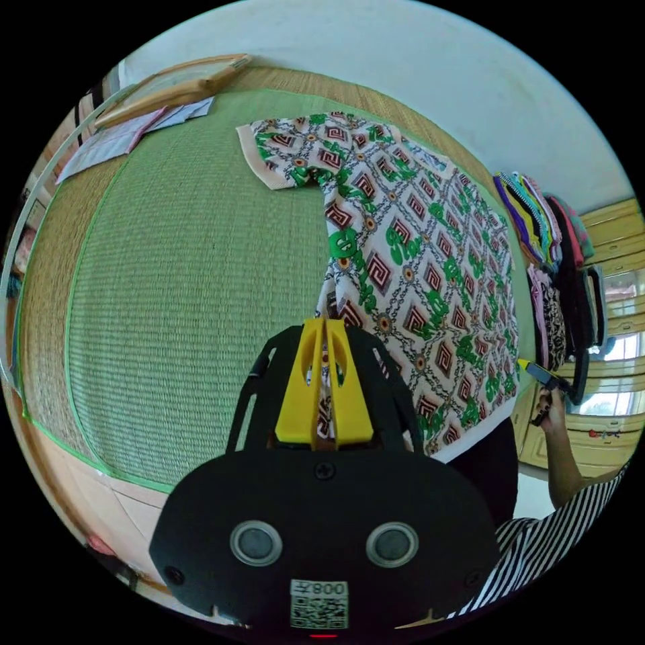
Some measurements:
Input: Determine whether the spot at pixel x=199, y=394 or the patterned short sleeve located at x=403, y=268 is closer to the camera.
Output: The spot at pixel x=199, y=394, by the look of it.
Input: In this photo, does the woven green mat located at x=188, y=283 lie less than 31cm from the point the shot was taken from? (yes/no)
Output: yes
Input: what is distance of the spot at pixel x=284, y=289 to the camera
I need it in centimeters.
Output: The depth is 22.5cm.
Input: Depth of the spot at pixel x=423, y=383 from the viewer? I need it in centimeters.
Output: Its depth is about 28.0cm.
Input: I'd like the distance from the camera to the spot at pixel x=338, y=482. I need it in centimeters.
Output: Close to 4.4cm.
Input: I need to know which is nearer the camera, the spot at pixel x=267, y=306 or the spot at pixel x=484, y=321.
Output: That would be the spot at pixel x=267, y=306.
